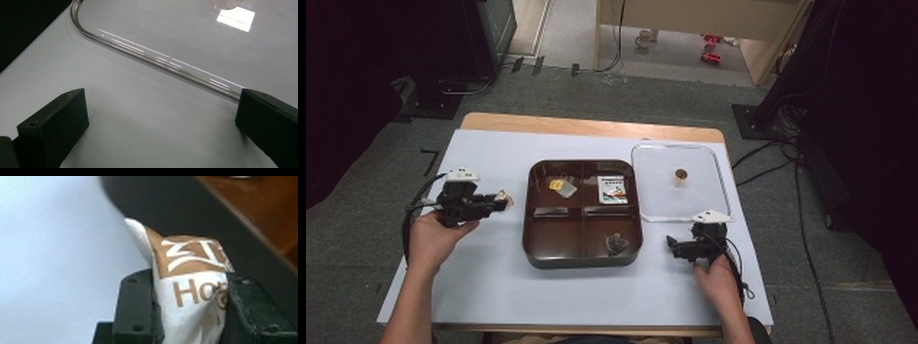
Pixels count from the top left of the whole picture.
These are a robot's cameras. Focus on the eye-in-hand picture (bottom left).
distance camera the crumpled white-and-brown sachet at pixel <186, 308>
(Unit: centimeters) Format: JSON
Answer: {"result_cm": 9.3}
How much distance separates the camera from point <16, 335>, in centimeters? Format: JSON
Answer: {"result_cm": 16.8}
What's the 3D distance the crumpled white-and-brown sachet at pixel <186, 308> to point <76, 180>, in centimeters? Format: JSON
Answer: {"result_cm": 14.7}
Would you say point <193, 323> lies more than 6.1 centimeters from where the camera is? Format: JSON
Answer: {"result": true}
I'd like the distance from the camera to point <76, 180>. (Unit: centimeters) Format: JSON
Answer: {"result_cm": 21.8}
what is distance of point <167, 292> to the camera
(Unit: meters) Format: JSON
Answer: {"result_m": 0.096}
